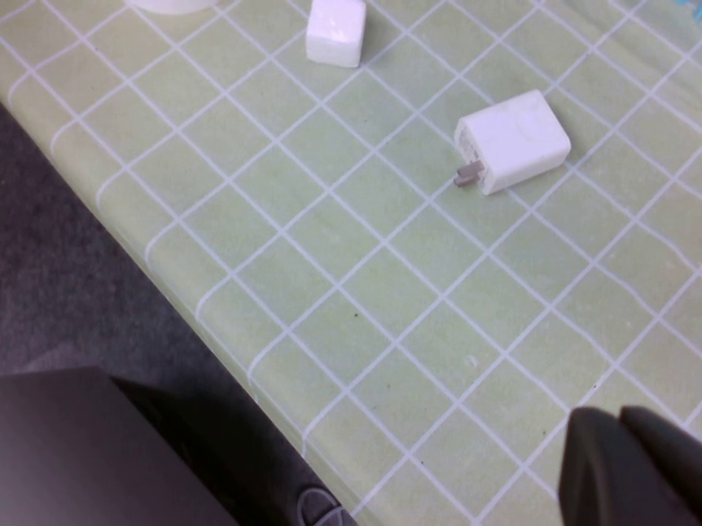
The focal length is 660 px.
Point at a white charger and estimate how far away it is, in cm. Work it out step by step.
Position in the image: (513, 140)
Opposite edges: (465, 160), (558, 123)
Apparent size = √((558 - 465)² + (160 - 123)²) = 100 px
True size ≈ 5.7 cm
Depth = focal length × true size / apparent size = 660 × 5.7 / 100 = 37.6 cm
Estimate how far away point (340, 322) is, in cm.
37.9
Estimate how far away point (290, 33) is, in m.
0.44
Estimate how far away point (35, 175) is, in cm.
113.8
